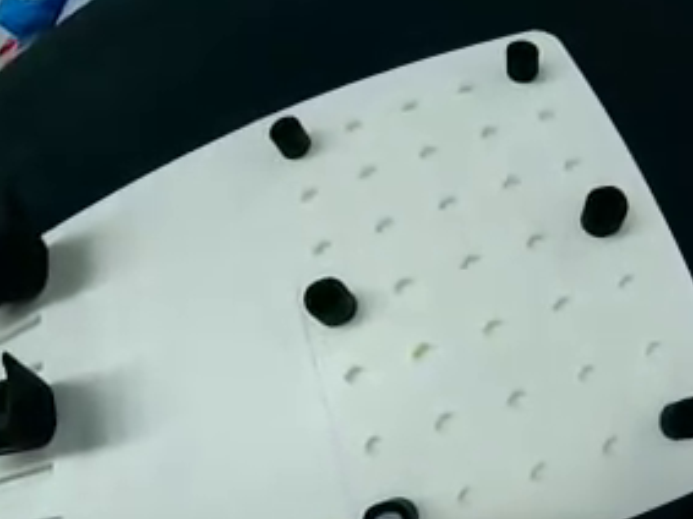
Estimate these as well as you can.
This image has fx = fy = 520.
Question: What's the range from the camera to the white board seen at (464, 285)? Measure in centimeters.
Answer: 14.2 cm.

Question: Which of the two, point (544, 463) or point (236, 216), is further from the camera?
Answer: Point (236, 216).

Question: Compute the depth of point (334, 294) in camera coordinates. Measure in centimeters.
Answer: 14.1 cm.

